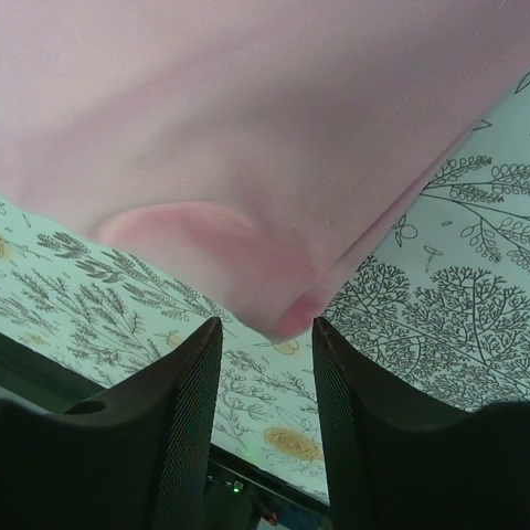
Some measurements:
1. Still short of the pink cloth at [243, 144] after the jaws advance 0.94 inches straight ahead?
Yes.
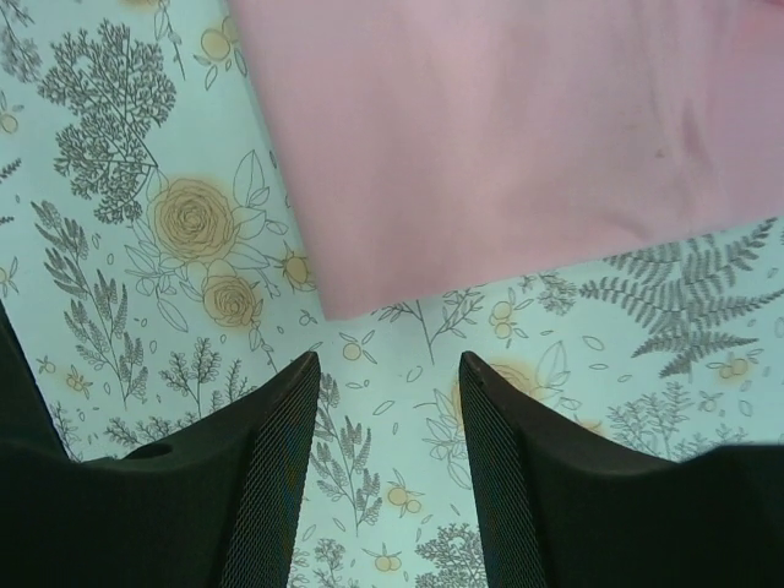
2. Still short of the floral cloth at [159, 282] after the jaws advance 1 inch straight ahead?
Yes.
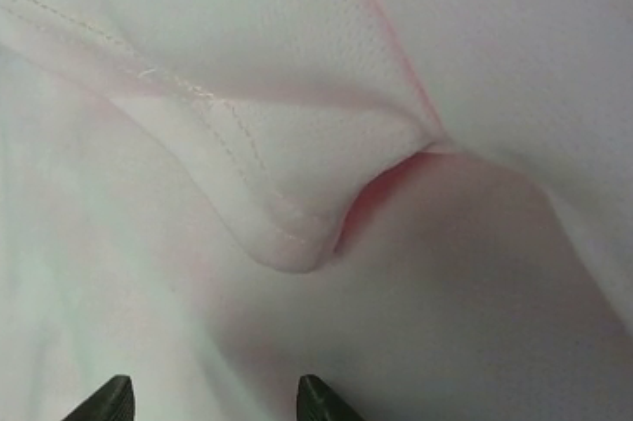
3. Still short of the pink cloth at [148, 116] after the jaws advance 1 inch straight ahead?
Yes.
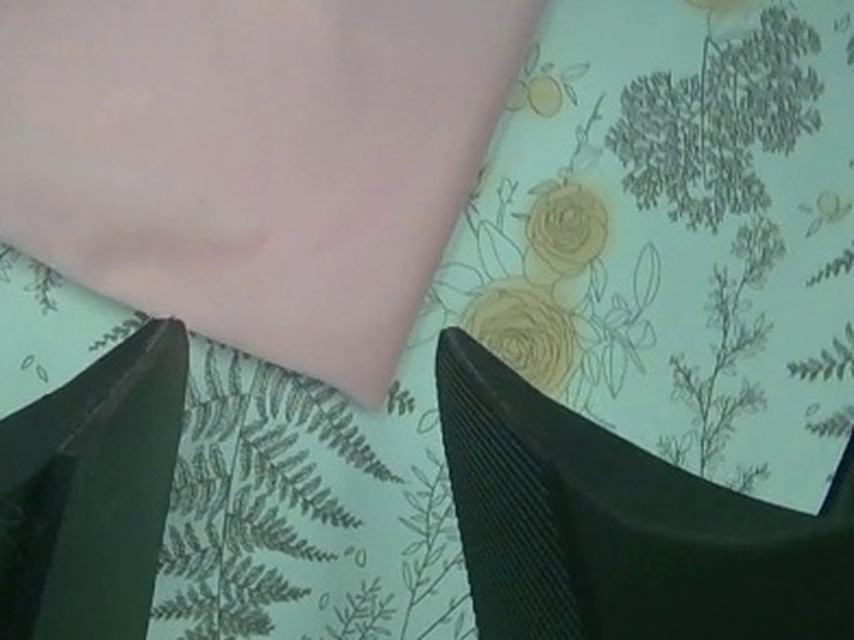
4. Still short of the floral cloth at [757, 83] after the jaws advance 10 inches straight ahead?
No.
